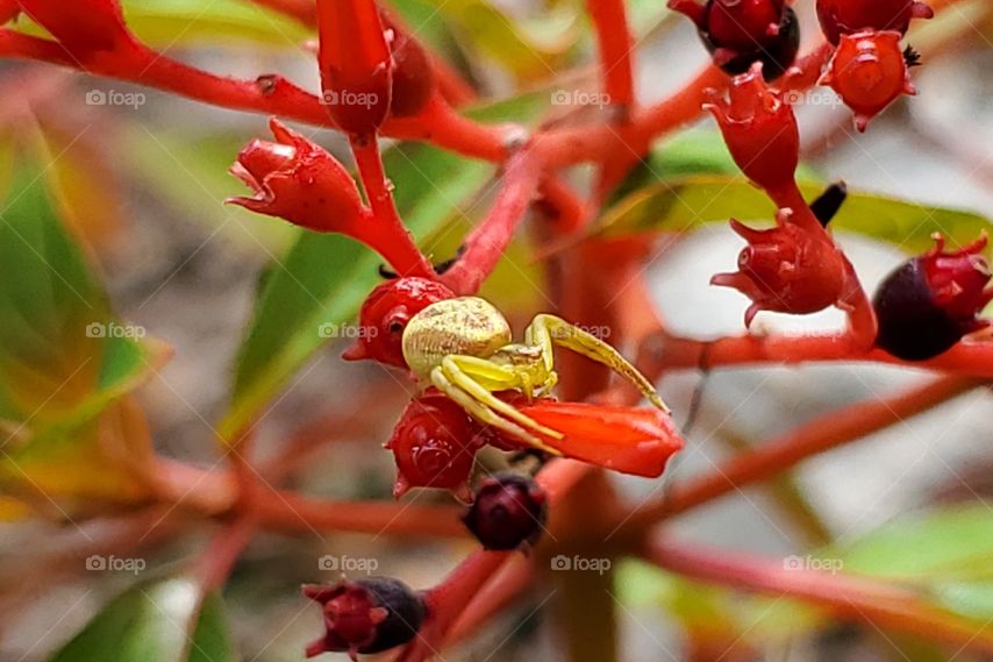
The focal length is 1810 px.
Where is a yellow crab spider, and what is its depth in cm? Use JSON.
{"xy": [500, 362], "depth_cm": 8.6}
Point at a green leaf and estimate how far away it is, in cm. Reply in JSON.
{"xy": [755, 207], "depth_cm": 11.5}
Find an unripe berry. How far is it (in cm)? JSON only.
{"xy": [934, 300], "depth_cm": 9.1}
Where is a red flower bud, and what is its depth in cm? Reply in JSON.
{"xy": [608, 435], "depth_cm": 8.0}
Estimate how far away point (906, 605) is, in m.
0.127
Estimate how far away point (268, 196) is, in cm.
8.6
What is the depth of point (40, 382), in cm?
12.7
